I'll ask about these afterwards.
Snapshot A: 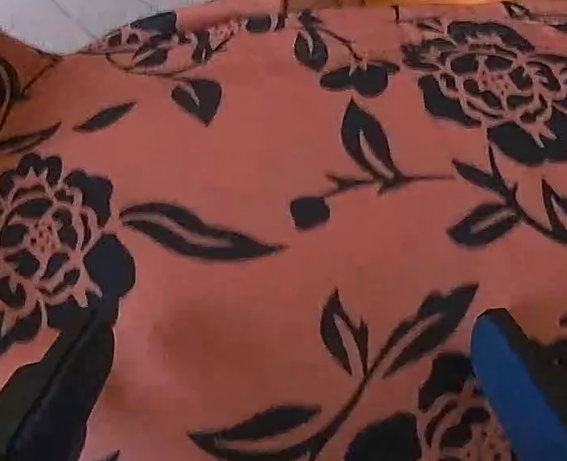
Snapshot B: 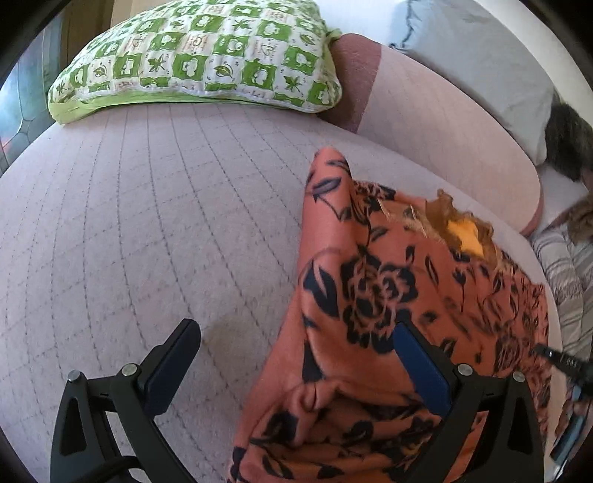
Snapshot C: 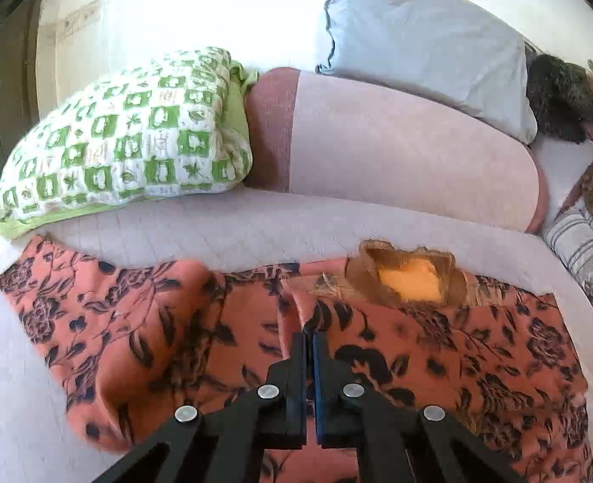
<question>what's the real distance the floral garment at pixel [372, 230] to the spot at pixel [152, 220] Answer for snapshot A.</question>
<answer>Roughly 65 mm.</answer>
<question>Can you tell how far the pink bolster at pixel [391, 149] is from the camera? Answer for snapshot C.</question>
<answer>About 445 mm from the camera.</answer>
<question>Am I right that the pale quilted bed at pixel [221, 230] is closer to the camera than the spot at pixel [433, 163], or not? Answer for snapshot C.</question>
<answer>Yes</answer>
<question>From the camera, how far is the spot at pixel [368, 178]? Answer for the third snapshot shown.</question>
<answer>Its depth is about 457 mm.</answer>
